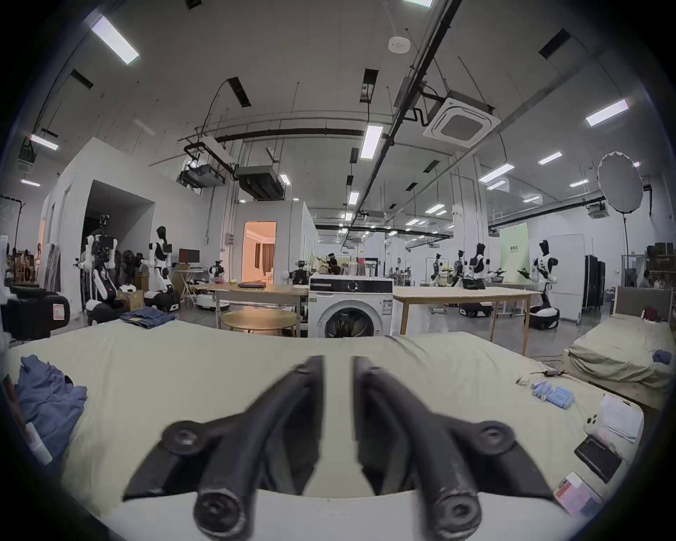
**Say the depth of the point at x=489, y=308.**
3.32 meters

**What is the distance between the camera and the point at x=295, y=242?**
6.25 meters

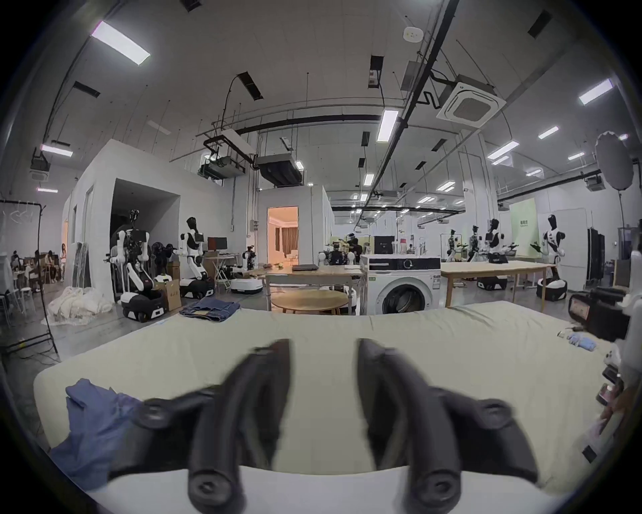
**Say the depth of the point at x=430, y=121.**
4.66 meters

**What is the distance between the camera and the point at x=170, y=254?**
3.27 meters

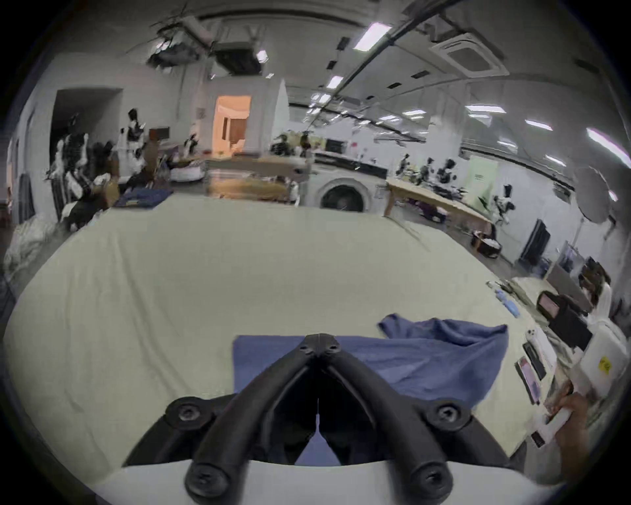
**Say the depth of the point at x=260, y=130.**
4.82 meters

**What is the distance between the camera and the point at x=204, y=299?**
0.32 meters

